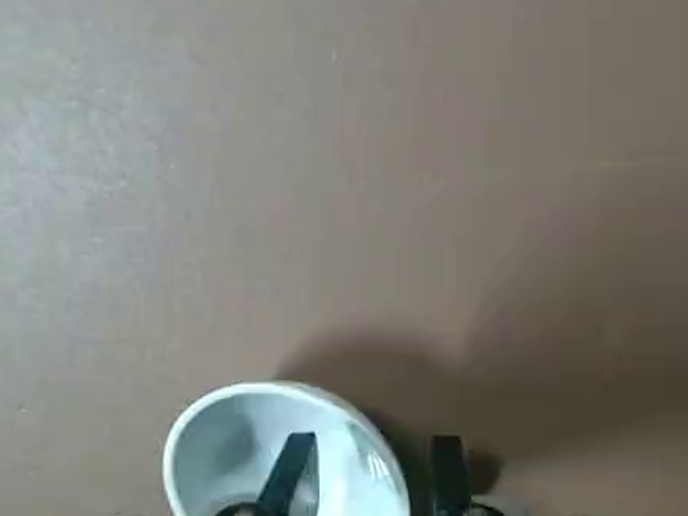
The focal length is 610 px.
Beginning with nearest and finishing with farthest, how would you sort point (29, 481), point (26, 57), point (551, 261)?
point (551, 261)
point (26, 57)
point (29, 481)

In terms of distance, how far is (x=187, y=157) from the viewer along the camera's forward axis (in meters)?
0.158

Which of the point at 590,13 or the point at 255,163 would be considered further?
the point at 255,163

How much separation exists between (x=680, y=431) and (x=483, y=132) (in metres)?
0.089

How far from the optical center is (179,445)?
162 millimetres

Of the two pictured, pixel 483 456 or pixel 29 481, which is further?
pixel 29 481

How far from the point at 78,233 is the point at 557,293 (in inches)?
5.05

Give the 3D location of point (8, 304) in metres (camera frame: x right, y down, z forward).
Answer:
(-0.098, 0.014, 0.190)

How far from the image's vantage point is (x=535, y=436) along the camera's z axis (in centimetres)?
15.6

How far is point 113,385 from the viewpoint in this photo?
19.0 centimetres

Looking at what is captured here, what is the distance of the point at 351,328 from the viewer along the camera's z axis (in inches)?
6.34

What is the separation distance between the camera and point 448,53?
132mm

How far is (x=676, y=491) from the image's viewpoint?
5.92 inches

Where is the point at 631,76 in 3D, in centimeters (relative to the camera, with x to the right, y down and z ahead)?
(6.1, -3.8, 12.3)

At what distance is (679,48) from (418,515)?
0.454ft

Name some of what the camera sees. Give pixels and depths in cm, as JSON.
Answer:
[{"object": "white crucible", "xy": [225, 453], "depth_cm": 17.2}]

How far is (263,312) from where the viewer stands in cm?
16.7

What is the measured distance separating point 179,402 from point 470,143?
0.371 feet
